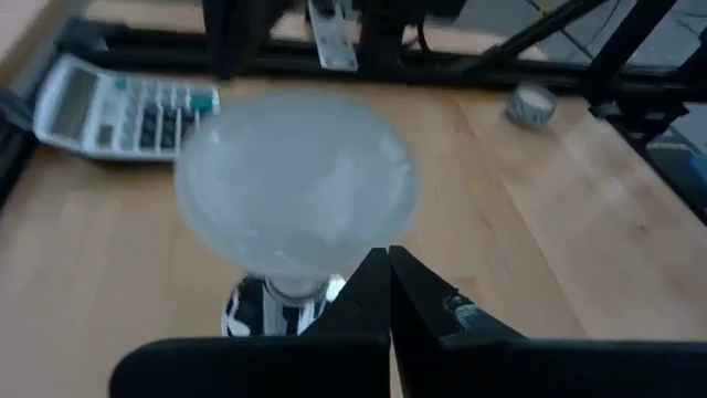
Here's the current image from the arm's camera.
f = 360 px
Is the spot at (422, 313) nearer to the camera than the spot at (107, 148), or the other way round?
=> That's the spot at (422, 313).
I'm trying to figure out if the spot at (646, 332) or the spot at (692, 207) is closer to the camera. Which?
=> Closer: the spot at (646, 332)
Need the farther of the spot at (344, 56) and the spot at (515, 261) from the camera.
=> It's the spot at (344, 56).
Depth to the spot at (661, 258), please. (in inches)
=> Roughly 15 inches from the viewpoint.
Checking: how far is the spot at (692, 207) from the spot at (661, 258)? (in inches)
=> Just about 5 inches.
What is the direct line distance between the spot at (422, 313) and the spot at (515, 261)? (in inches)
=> Around 12 inches, point to point.
